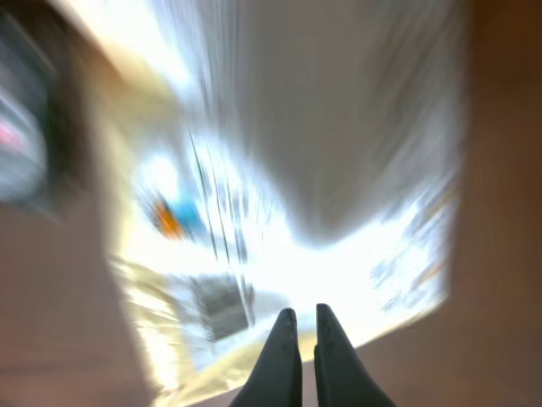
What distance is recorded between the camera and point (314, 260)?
0.552ft

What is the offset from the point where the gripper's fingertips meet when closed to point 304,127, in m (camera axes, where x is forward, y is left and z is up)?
(0.043, -0.006, 0.063)

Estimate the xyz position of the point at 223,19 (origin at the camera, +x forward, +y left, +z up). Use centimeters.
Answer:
(12.4, 1.6, 6.2)

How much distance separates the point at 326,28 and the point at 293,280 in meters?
0.110

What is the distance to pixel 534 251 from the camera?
158mm

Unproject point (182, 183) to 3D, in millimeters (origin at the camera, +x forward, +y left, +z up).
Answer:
(155, 36, 8)

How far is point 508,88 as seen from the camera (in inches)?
4.95

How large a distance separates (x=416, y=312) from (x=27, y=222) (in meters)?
0.190

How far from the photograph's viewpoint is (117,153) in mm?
151

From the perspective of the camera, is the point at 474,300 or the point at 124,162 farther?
the point at 474,300

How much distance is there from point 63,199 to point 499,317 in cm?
21.6

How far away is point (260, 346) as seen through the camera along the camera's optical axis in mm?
199

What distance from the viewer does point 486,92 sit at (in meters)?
0.127

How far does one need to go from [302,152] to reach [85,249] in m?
0.114

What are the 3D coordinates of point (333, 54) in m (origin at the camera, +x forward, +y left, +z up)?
(0.126, -0.022, 0.052)

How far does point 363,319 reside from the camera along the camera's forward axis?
18.5cm

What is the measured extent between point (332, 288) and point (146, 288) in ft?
0.303

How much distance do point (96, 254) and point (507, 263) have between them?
0.194 metres

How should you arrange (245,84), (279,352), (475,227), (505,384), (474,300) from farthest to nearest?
(505,384) → (474,300) → (475,227) → (245,84) → (279,352)

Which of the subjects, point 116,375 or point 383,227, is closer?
point 383,227

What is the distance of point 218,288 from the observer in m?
0.182

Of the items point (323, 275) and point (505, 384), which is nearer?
point (323, 275)

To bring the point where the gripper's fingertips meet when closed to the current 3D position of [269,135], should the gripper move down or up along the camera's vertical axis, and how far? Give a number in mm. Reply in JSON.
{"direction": "up", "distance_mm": 61}

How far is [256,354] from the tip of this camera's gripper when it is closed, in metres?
0.119

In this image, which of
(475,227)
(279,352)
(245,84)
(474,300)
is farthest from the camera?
(474,300)

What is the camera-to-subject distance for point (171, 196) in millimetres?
158

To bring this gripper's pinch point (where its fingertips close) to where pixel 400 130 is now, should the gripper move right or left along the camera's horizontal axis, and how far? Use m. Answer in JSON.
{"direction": "right", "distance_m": 0.043}
